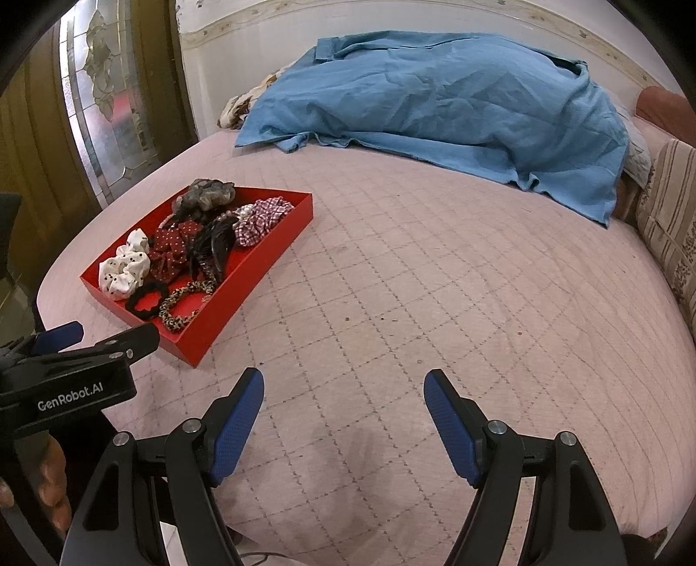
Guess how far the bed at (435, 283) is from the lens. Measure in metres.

approximately 0.252 m

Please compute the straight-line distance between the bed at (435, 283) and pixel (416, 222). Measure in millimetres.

approximately 111 mm

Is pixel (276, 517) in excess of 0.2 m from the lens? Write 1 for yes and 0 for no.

0

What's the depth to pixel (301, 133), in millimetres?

approximately 547 mm

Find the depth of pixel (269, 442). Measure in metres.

approximately 0.155 m

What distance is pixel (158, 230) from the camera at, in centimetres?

approximately 25.6 cm

